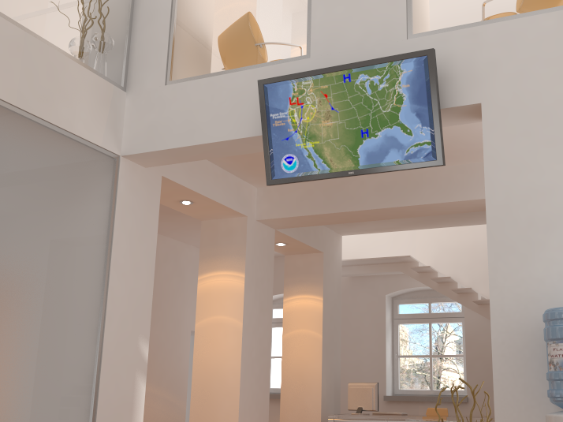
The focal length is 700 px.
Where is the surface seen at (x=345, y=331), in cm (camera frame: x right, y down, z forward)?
(108, 203, 1168)

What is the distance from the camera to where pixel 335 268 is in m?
10.4

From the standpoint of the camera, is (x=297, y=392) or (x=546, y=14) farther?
(x=297, y=392)

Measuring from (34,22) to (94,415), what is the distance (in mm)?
3105

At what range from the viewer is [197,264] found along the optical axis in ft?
39.1

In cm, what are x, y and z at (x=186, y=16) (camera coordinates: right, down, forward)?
(-84, -173, 633)

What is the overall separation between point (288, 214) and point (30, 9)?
370 cm

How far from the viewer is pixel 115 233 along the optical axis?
6088 millimetres

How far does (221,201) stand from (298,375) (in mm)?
3322

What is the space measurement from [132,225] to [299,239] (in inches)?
137

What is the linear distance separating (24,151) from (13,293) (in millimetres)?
1040

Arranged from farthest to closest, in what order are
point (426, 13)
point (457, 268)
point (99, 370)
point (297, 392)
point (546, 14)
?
1. point (457, 268)
2. point (297, 392)
3. point (99, 370)
4. point (426, 13)
5. point (546, 14)

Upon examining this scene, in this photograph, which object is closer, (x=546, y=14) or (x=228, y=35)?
(x=546, y=14)

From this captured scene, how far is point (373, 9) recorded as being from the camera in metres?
5.44

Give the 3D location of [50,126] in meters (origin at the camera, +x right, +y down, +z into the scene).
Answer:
(-1.78, -0.65, 5.54)

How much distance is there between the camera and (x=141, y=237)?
640cm

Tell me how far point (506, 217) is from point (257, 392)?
14.3 feet

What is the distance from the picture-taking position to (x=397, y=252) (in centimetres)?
1160

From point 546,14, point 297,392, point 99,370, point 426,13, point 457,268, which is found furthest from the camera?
point 457,268

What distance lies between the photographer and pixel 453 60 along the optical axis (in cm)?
502

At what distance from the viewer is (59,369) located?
540cm

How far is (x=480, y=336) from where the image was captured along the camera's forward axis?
1065 centimetres
